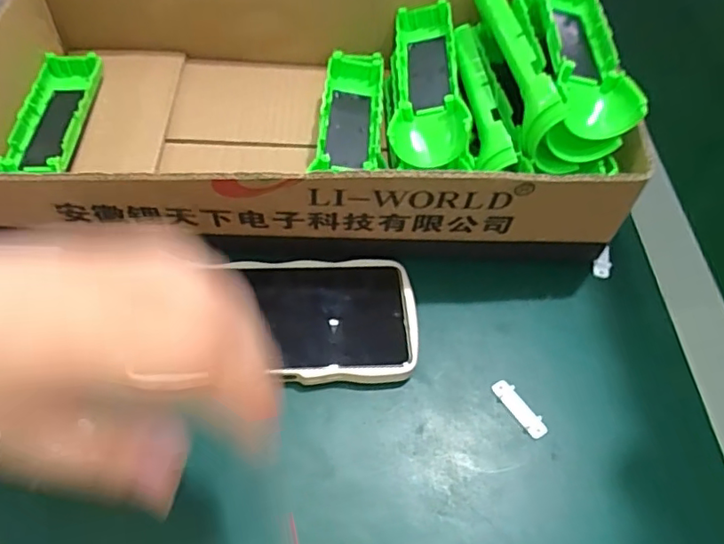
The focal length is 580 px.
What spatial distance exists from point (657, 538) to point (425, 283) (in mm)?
189

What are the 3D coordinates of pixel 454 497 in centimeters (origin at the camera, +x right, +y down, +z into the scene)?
(4.9, 11.9, 30.3)

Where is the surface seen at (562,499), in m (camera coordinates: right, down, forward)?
(0.107, 0.121, 0.307)

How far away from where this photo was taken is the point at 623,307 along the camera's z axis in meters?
0.381

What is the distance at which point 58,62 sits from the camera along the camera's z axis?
451mm

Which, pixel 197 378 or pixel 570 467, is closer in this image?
pixel 197 378

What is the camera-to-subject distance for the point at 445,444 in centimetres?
31.9

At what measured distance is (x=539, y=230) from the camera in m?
0.363

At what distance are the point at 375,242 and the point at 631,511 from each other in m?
0.209

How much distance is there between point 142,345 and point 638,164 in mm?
295

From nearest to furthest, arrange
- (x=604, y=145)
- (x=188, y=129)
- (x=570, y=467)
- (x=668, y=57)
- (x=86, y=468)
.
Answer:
(x=86, y=468) < (x=570, y=467) < (x=604, y=145) < (x=188, y=129) < (x=668, y=57)

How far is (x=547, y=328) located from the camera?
37.1 centimetres

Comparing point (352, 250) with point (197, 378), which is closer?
point (197, 378)

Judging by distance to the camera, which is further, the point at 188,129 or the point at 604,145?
the point at 188,129

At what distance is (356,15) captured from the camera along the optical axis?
18.60 inches

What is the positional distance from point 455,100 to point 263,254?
0.162 metres

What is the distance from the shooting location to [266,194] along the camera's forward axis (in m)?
0.325

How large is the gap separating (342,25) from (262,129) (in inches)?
4.52

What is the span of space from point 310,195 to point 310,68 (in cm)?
22.2

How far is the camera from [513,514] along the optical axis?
301 millimetres

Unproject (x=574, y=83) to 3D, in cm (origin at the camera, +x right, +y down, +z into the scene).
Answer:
(13.3, -11.8, 36.8)

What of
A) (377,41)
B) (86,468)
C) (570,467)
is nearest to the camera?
(86,468)

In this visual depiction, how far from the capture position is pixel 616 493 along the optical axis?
1.020 feet
